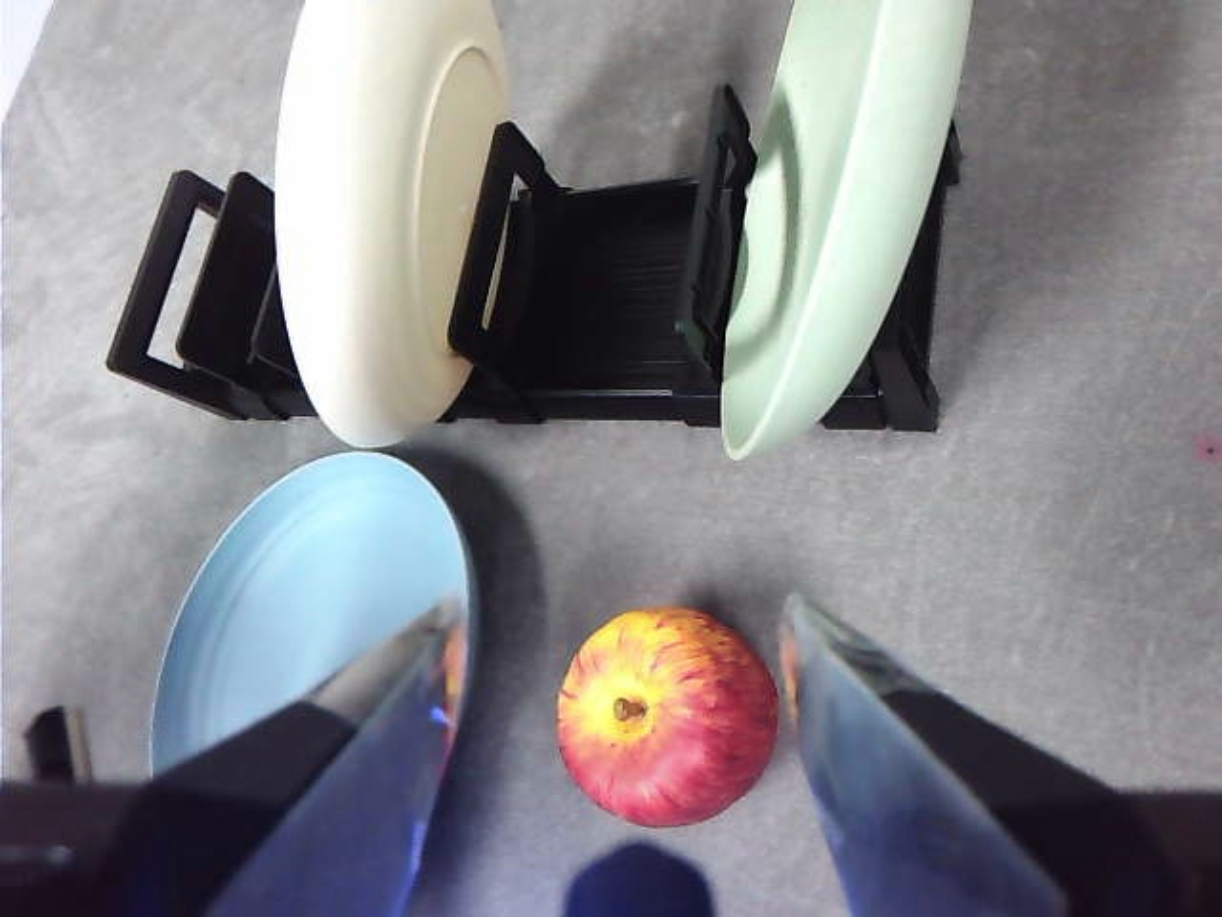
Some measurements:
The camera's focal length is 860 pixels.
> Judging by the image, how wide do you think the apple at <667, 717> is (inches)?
About 2.9 inches
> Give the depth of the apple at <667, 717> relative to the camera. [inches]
About 10.5 inches
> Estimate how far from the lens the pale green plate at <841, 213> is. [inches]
About 7.3 inches
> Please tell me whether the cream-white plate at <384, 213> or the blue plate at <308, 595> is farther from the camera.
The blue plate
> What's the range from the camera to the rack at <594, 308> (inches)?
About 16.1 inches
